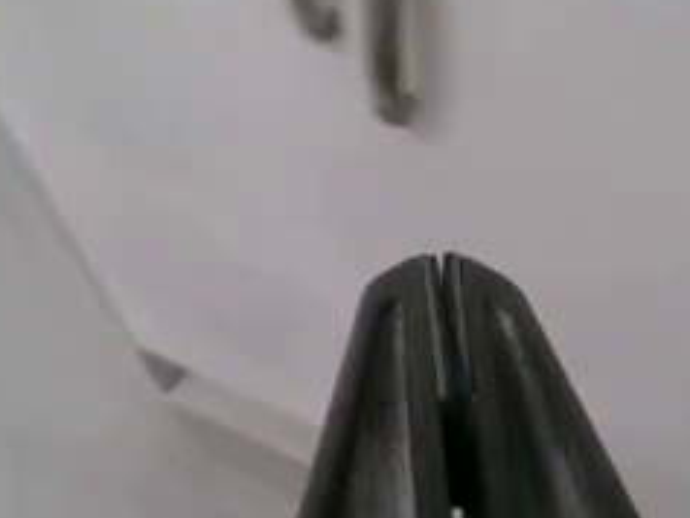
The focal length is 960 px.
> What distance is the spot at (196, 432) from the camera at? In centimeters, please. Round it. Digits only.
105
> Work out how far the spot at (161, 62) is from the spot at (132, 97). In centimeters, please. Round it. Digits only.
5
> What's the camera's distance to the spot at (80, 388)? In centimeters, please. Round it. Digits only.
109
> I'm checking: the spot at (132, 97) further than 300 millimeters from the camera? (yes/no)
Yes
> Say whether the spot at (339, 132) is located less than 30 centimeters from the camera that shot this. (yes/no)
No
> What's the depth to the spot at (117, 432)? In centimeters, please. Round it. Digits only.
106
